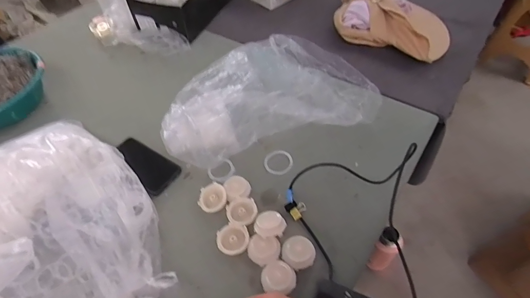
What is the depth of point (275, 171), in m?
0.66
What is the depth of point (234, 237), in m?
0.55
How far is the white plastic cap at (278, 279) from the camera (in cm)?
50.6
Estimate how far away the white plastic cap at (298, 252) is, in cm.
53.3
